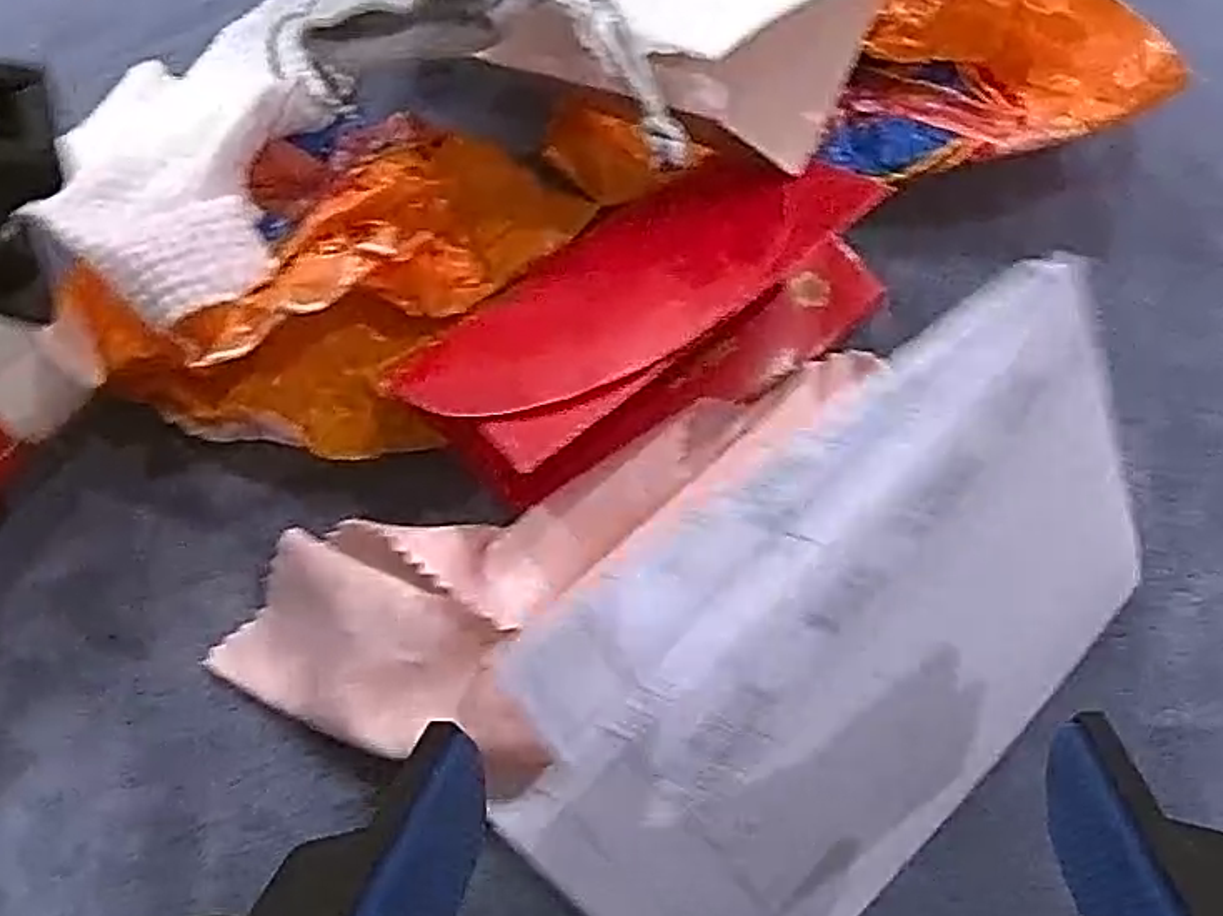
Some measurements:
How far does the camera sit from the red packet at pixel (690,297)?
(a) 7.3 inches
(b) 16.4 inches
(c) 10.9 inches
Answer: a
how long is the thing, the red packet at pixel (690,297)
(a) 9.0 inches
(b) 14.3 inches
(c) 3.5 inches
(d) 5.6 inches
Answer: c
